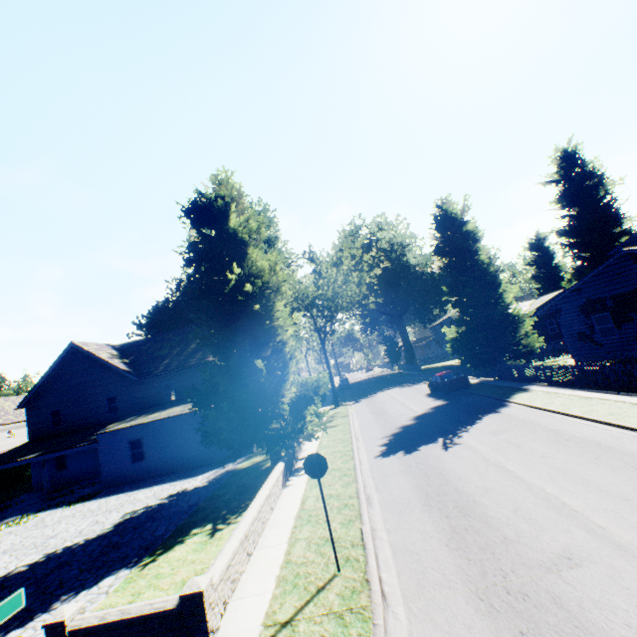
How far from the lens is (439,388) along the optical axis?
994 inches

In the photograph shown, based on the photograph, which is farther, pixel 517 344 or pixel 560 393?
pixel 517 344

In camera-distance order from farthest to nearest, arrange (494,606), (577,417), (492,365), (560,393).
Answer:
(492,365), (560,393), (577,417), (494,606)

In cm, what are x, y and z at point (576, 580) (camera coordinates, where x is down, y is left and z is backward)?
(413, -406, -501)

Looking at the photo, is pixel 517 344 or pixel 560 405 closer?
pixel 560 405

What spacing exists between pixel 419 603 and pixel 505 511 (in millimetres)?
3341

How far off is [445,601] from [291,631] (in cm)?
258

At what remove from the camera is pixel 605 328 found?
74.8ft

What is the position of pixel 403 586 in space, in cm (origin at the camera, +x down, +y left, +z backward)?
(487, -155, -579)

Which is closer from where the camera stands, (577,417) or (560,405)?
(577,417)

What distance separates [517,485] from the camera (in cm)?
841

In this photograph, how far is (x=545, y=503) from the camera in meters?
7.29

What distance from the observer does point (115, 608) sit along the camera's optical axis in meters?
5.70

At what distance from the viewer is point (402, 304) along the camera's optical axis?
54.9 m

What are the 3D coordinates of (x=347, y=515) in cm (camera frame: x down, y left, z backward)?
(541, -81, -877)

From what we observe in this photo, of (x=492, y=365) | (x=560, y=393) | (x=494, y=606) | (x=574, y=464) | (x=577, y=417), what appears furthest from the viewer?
(x=492, y=365)

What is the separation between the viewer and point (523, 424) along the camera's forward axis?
13273 millimetres

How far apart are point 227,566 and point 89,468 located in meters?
26.7

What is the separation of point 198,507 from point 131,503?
5.37m

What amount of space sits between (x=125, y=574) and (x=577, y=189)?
55.0 m

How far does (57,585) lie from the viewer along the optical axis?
8.91m

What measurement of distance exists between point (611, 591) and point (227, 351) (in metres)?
14.7

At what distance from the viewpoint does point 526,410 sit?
1527 centimetres
